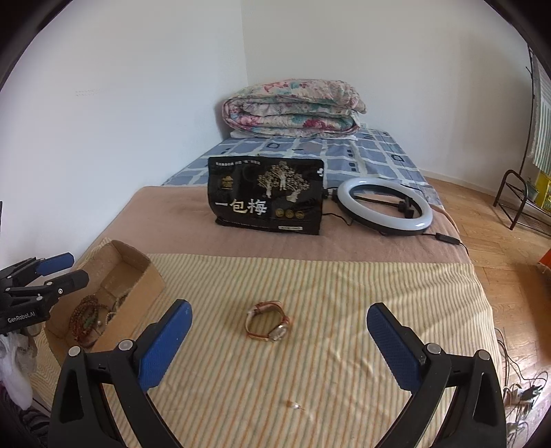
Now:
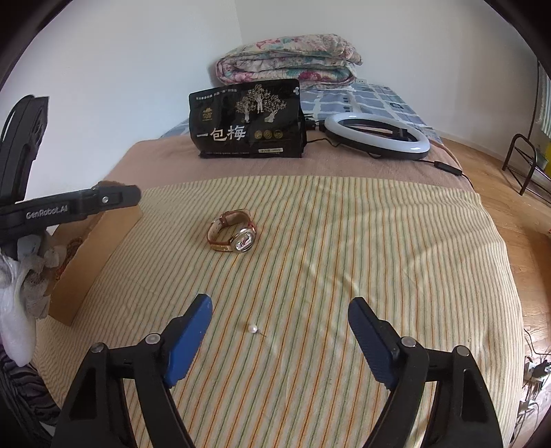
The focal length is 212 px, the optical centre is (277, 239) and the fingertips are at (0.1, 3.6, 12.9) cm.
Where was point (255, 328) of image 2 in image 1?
[297, 405]
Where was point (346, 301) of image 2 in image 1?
[364, 378]
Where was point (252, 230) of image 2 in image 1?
[287, 324]
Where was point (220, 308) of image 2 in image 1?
[265, 389]
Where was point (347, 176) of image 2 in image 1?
[362, 261]
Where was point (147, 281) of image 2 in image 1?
[187, 362]
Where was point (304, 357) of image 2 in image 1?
[334, 421]
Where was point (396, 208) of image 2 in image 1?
[403, 293]
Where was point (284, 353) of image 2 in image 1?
[319, 420]
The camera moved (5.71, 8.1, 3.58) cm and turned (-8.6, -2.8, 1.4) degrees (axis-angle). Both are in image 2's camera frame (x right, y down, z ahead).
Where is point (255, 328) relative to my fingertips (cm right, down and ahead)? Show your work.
In image 1: (297, 405)
Lens distortion: too large to triangulate
Depth ≈ 18.1 cm
Right of the camera ≈ -2.0 cm
Down from the camera ≈ 8.2 cm
Offset = (right, down, depth) − fingertips = (-2.0, 8.2, 18.1) − (0.1, 3.6, 12.9) = (-2.1, 4.6, 5.2) cm
Between the fingers? no
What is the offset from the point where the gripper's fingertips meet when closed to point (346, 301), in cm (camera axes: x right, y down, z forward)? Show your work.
In image 1: (364, 378)
Lens distortion: too large to triangulate
Depth ≈ 19.0 cm
Right of the camera ≈ 6.6 cm
Down from the camera ≈ 5.9 cm
Offset = (right, down, depth) − fingertips = (6.6, 5.9, 19.0) − (0.1, 3.6, 12.9) = (6.5, 2.3, 6.1) cm
Between the fingers? no
